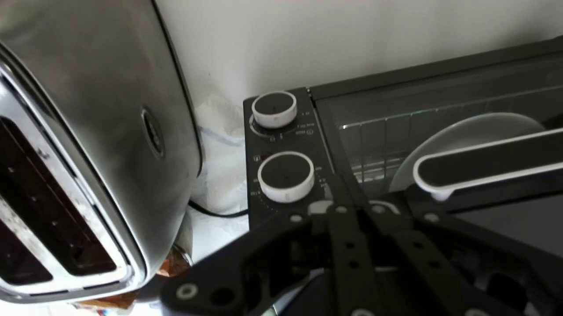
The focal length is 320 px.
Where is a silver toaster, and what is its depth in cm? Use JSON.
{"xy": [100, 148], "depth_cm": 19.7}
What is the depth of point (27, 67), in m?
0.162
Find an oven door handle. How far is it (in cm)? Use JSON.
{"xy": [522, 156], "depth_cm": 19.1}
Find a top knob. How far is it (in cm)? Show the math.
Location: (274, 105)
Edges: (253, 114), (296, 105)
Size in the image = √((296 - 253)² + (114 - 105)²) = 44 px
True size ≈ 4.0 cm
Depth = focal length × true size / size in the image = 320 × 4.0 / 44 = 29.1 cm
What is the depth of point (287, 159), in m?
0.247
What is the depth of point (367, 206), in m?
0.130
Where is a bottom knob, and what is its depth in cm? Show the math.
Location: (286, 170)
Edges: (258, 178), (313, 175)
Size in the image = √((313 - 258)² + (178 - 175)²) = 55 px
True size ≈ 4.1 cm
Depth = focal length × true size / size in the image = 320 × 4.1 / 55 = 23.9 cm
